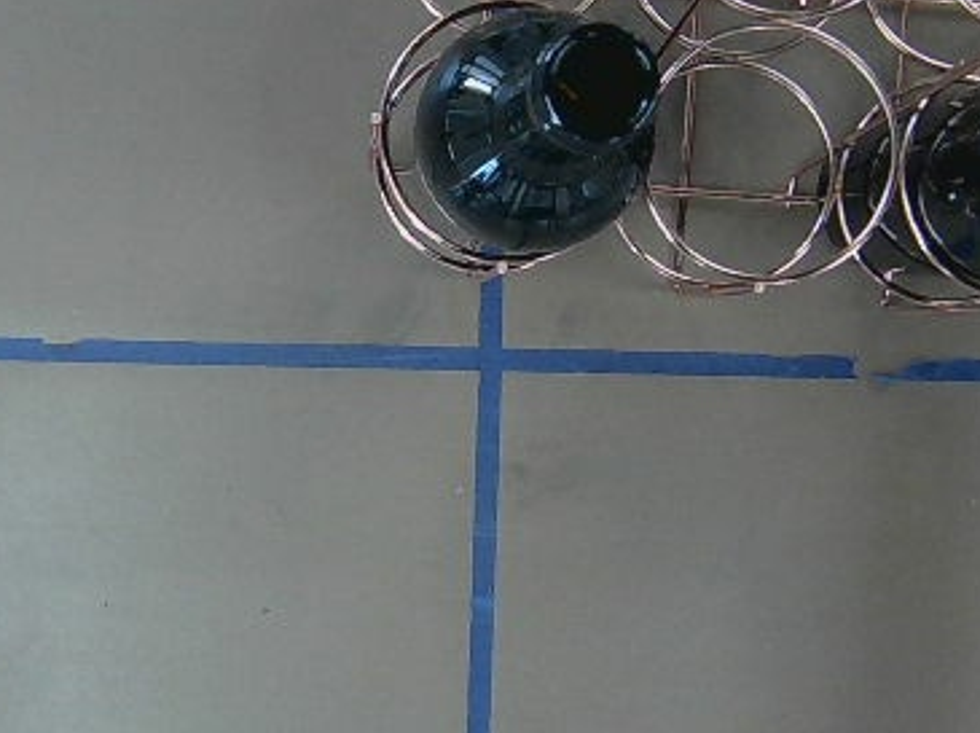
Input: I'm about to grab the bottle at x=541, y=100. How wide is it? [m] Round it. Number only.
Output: 0.07
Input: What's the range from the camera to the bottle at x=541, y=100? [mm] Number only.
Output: 273
